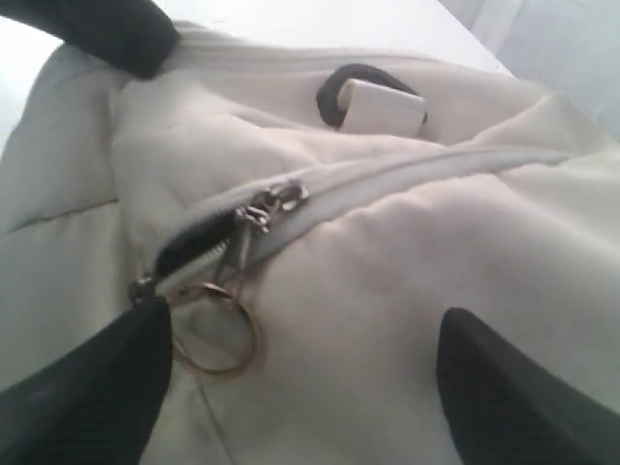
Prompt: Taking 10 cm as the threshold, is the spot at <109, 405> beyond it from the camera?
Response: no

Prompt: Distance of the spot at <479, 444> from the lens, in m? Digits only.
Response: 0.097

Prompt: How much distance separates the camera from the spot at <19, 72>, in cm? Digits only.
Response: 43.5

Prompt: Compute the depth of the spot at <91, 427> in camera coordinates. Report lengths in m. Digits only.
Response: 0.078

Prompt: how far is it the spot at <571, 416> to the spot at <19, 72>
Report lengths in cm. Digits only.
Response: 49.5

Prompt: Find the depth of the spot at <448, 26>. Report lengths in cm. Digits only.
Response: 58.1

